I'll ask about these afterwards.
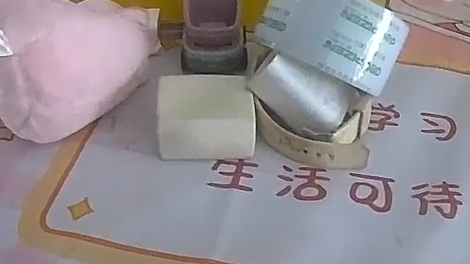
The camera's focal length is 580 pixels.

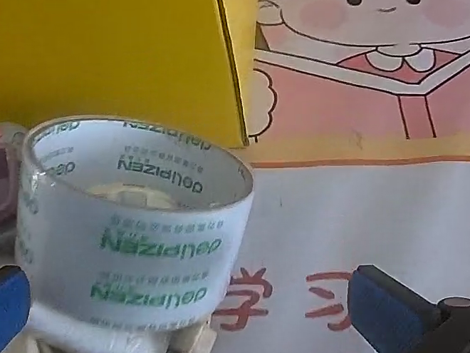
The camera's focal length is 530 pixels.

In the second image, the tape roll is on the left.
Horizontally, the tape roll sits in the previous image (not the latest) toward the right.
